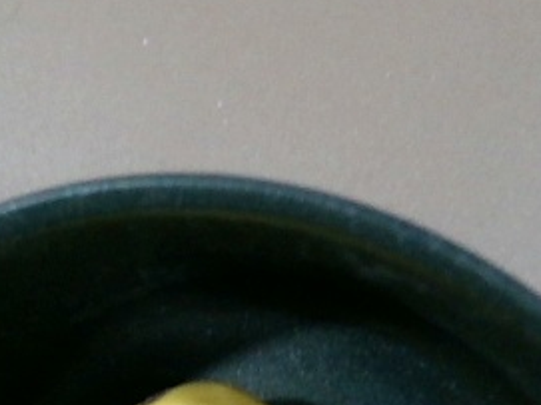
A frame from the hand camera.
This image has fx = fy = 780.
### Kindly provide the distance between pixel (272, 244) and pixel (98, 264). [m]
0.036 metres

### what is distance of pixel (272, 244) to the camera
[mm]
127 millimetres

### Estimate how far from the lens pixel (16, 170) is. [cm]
21.4 centimetres

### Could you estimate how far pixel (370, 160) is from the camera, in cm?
19.6 centimetres

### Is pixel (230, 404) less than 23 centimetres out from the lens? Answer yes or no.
Yes

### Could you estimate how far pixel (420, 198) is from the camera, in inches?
7.5 inches

